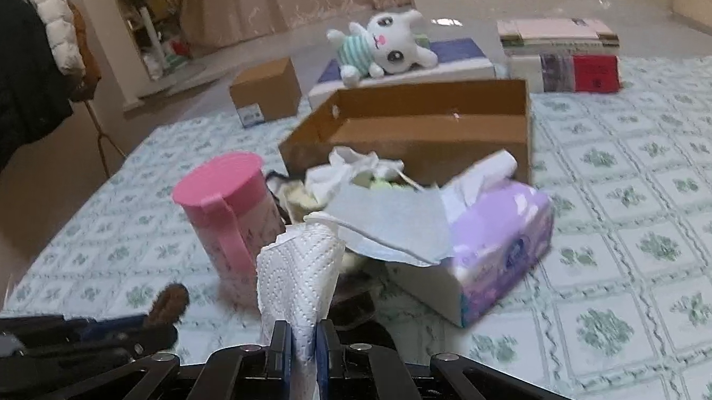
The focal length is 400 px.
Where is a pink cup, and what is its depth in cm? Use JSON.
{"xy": [224, 199], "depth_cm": 33.0}
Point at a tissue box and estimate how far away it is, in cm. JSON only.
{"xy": [502, 234], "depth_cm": 28.4}
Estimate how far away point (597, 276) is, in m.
0.28
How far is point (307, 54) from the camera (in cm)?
130.8
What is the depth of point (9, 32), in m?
0.86
